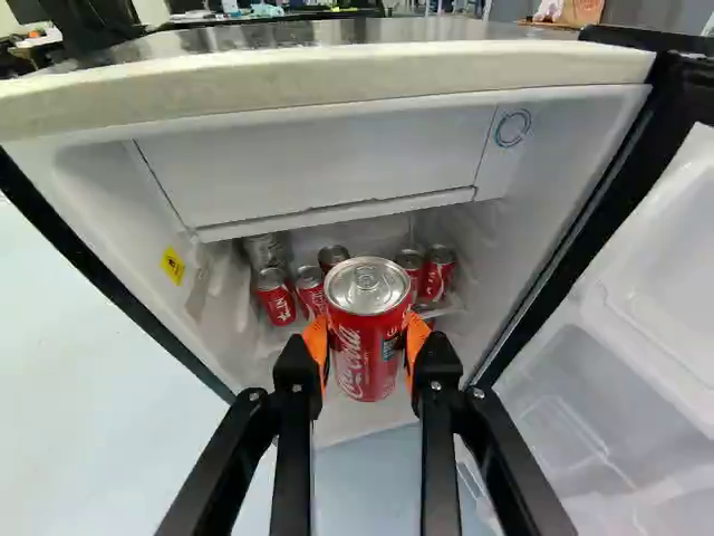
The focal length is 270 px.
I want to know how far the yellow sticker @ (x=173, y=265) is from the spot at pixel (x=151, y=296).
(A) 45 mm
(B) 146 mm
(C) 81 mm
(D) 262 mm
A
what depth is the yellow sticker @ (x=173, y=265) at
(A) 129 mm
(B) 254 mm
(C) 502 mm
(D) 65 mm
B
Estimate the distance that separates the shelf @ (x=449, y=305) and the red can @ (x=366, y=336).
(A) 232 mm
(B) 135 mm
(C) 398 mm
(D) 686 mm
C
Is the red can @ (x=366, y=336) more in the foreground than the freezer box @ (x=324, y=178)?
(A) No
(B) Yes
B
